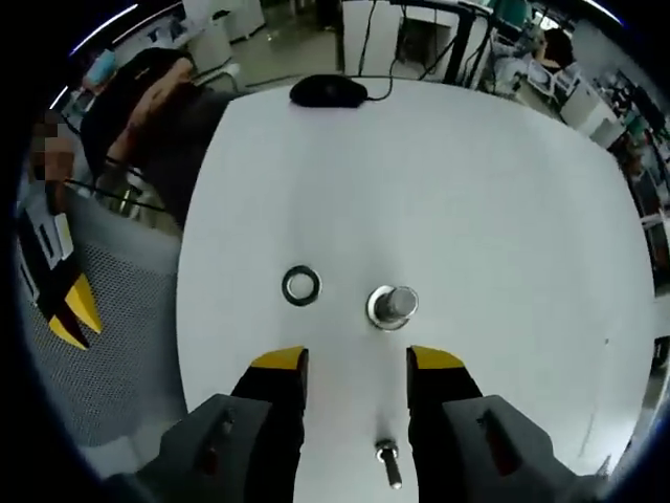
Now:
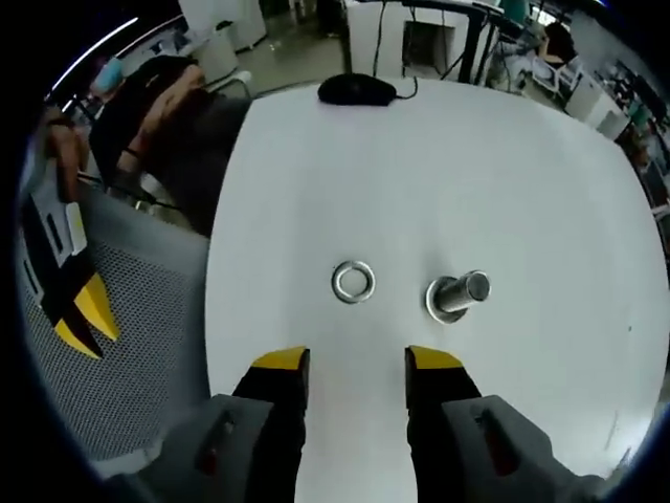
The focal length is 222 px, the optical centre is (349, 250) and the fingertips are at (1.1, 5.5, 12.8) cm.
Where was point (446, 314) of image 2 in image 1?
[385, 322]
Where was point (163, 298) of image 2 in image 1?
[140, 295]
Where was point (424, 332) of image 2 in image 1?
[368, 337]
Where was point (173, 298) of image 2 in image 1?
[149, 295]
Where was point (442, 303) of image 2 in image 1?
[381, 311]
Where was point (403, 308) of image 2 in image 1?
[348, 312]
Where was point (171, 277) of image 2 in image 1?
[146, 275]
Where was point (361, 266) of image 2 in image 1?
[310, 271]
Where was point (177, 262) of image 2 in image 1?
[152, 262]
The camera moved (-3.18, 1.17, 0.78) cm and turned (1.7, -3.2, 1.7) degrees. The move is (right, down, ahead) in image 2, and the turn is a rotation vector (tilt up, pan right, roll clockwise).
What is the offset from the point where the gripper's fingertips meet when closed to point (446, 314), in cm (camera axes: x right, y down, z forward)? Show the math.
In image 1: (385, 322)
Lens distortion: too large to triangulate
Estimated depth ≈ 15.5 cm
Right of the camera ≈ 7.5 cm
Down from the camera ≈ 5.0 cm
Offset = (right, down, depth) - fingertips = (7.5, 5.0, 15.5) - (1.1, 5.5, 12.8) = (6.4, -0.5, 2.7) cm
If I closed now, would that point be between the fingertips? no
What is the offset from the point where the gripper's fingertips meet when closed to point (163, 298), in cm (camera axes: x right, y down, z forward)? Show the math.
In image 1: (140, 295)
Lens distortion: too large to triangulate
Estimated depth ≈ 16.1 cm
Right of the camera ≈ -18.8 cm
Down from the camera ≈ 4.8 cm
Offset = (right, down, depth) - fingertips = (-18.8, 4.8, 16.1) - (1.1, 5.5, 12.8) = (-19.9, -0.7, 3.3) cm
If I closed now, would that point be between the fingertips? no
